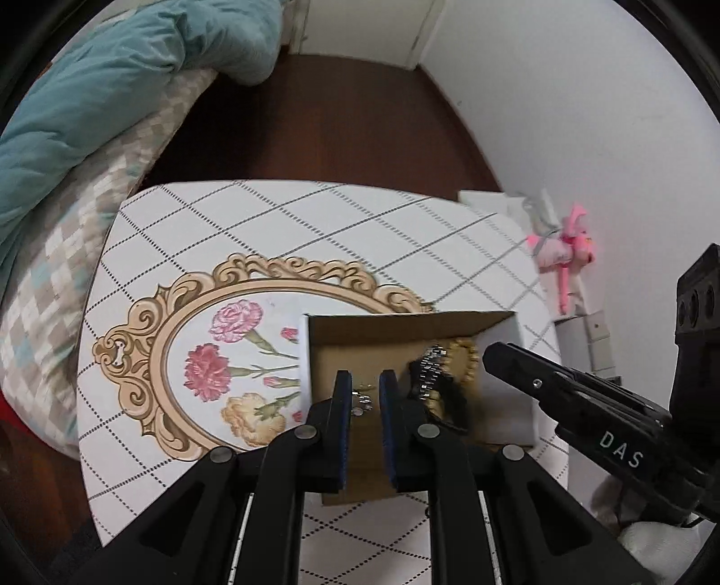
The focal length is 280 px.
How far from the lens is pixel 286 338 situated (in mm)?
229

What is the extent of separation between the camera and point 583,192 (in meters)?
0.595

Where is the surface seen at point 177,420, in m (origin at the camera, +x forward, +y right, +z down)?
(0.179, -0.156, 0.097)

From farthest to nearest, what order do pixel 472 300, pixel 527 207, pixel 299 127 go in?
1. pixel 299 127
2. pixel 527 207
3. pixel 472 300

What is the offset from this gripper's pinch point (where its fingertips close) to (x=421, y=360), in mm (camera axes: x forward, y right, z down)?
(101, 51, 12)

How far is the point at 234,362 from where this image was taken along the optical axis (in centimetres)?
21.0

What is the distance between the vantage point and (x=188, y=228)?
0.239 metres

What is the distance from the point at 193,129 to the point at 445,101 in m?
1.371

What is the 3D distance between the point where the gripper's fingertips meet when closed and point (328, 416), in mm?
40

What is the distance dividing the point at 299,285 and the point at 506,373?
18.7cm

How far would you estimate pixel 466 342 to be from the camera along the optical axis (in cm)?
26.1

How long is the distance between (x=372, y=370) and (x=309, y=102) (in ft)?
4.370

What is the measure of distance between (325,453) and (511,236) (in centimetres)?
38.5

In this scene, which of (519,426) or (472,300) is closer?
(519,426)

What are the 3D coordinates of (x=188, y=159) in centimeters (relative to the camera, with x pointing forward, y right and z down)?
(77.5, -65.3, -54.6)

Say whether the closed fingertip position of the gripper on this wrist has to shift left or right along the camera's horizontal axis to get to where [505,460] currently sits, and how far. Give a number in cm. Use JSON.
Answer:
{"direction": "right", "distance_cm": 4.0}

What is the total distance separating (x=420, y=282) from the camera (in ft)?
0.921

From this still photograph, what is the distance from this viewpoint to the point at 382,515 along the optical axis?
7.53 inches

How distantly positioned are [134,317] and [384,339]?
0.239m

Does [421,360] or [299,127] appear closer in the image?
[421,360]

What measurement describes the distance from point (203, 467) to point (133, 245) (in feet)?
0.913

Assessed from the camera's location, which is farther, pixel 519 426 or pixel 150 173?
pixel 150 173

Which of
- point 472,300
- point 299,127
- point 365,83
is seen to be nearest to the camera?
point 472,300

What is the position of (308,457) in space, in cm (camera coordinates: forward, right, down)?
(7.3, -1.6, 4.5)

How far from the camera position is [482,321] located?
224mm

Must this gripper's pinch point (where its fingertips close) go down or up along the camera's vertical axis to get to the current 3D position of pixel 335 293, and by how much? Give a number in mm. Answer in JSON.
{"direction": "up", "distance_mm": 46}

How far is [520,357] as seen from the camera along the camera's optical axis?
0.129m
